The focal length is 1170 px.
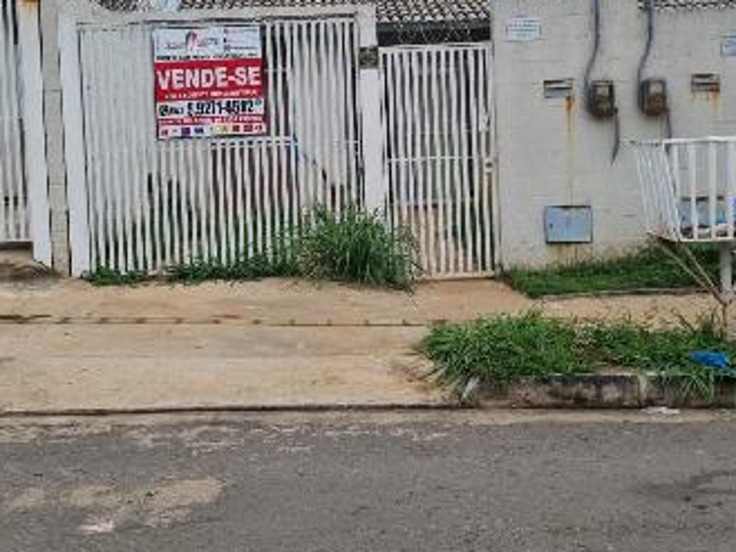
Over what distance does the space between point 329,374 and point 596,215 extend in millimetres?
4192

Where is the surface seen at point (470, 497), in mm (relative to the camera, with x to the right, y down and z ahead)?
(430, 923, 4995)

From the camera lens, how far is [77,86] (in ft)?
32.3

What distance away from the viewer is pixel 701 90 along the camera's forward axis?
407 inches

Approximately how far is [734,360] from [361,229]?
3.81 m

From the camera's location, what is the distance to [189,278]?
10.0 metres

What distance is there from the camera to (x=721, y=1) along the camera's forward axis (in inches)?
716

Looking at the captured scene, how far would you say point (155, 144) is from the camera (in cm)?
999

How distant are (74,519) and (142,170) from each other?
223 inches

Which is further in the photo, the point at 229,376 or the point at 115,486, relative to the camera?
the point at 229,376

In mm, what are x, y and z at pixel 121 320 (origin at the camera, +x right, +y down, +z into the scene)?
(-1797, 323, 8598)

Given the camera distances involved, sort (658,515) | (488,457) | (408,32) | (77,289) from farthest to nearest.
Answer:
1. (408,32)
2. (77,289)
3. (488,457)
4. (658,515)

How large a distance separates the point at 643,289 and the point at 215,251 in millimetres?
3597

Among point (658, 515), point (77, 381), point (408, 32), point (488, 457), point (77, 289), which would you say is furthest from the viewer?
point (408, 32)

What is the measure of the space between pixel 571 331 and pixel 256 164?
3.72 meters

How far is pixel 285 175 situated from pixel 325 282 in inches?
40.1

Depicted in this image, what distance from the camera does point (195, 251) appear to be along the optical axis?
10.1 m

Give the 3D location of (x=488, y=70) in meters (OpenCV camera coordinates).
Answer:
(1.06, -1.80, 10.18)

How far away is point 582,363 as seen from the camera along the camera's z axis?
22.7ft

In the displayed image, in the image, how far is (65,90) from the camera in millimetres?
9832

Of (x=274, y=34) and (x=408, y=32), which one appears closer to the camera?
(x=274, y=34)

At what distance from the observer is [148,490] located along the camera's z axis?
510cm

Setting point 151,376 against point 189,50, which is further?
point 189,50
